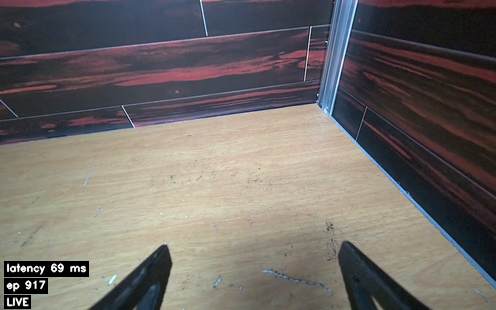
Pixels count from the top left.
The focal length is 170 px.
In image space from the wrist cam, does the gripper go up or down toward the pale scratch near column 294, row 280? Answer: down
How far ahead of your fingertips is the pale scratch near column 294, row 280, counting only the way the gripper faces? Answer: approx. 37mm
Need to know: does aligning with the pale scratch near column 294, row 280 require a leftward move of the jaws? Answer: no
